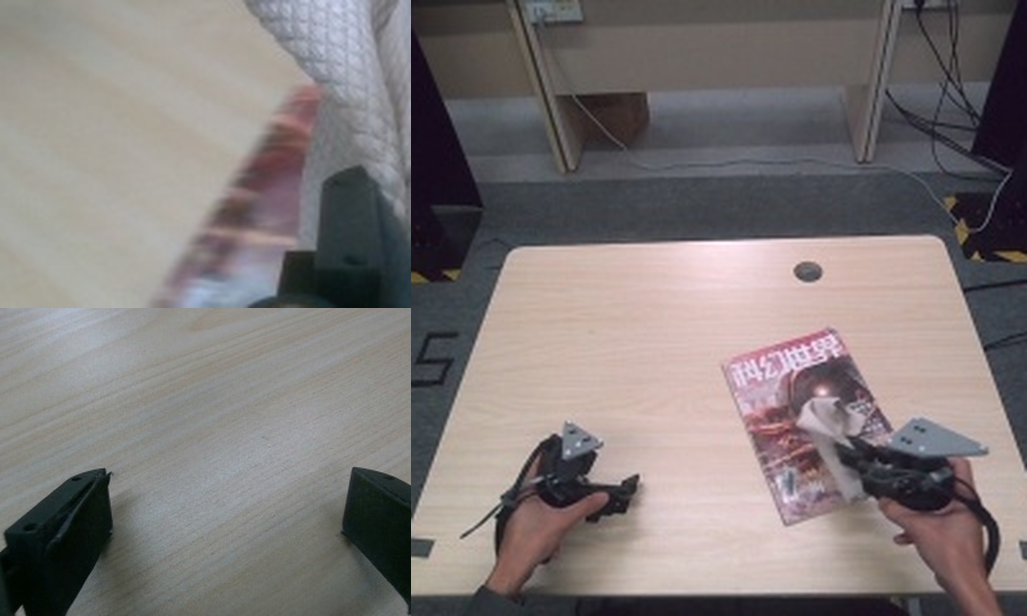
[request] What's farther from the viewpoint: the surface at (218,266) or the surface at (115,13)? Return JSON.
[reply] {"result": "surface at (115,13)"}
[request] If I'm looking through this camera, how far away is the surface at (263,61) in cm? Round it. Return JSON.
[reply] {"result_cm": 29}
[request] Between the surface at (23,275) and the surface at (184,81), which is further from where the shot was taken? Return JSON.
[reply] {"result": "surface at (184,81)"}
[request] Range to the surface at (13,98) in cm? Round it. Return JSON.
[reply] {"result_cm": 32}
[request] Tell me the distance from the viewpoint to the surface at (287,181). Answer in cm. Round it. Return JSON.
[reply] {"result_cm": 22}
